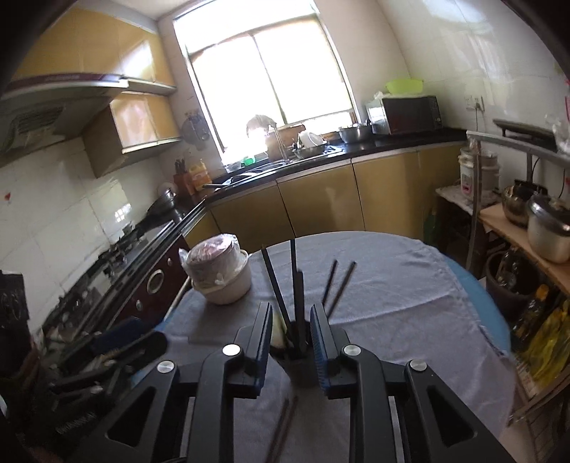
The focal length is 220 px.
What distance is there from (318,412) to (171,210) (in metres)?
1.528

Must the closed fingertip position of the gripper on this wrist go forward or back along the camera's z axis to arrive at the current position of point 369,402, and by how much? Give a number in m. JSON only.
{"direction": "back", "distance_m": 0.080}

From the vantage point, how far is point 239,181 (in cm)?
122.0

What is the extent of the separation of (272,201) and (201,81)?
4.244 ft

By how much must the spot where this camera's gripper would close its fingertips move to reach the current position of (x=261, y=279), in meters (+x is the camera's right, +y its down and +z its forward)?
(-0.080, 0.045, 0.508)

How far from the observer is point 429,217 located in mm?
1198

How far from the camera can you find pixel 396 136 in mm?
1129

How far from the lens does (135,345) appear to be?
0.359 ft

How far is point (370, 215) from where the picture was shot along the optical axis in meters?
1.231

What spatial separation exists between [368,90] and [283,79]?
0.670 m

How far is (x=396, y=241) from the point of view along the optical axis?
1.904ft

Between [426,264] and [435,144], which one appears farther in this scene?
[435,144]

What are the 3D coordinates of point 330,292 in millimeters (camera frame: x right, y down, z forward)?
(97, 97, 504)

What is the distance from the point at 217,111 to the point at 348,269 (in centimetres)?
166.2

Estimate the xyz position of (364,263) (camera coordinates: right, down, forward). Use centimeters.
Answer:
(20.0, 3.1, 55.1)

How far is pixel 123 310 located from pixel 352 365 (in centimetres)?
68.0

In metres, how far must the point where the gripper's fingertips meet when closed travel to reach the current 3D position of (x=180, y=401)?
0.084

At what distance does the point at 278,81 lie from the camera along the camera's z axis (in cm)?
133.5

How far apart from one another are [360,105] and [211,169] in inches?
51.63

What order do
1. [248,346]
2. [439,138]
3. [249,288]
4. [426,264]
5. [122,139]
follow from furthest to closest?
[439,138] → [122,139] → [249,288] → [426,264] → [248,346]

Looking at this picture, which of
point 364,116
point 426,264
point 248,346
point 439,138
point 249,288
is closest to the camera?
point 248,346

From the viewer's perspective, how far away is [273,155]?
1537mm

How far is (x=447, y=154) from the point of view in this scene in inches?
38.65

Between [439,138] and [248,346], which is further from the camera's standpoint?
[439,138]

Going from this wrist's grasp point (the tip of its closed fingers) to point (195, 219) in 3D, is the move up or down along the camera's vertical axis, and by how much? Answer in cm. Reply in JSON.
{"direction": "up", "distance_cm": 19.7}

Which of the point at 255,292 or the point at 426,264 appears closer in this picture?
the point at 426,264

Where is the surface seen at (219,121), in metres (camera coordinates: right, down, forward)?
(-0.569, -1.067, 1.502)
